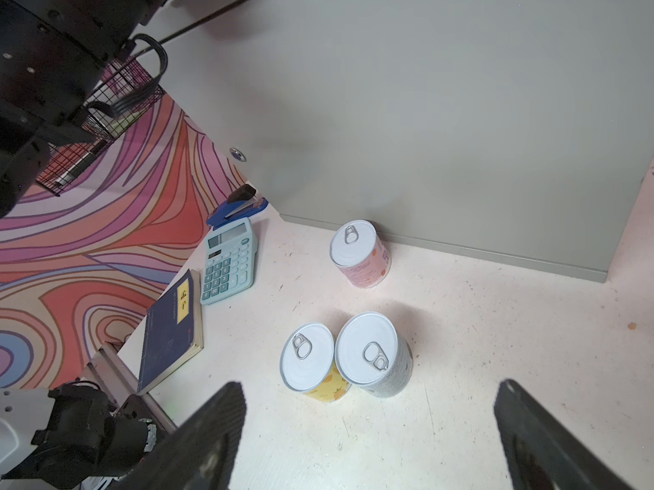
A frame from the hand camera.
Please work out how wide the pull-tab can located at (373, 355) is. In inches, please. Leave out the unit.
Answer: 2.9
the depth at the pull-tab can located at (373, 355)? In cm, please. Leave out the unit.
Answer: 30.9
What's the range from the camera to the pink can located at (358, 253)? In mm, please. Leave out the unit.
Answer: 396
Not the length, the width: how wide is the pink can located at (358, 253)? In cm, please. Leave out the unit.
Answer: 6.9
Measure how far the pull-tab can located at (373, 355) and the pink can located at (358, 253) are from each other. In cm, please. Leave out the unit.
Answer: 13.1
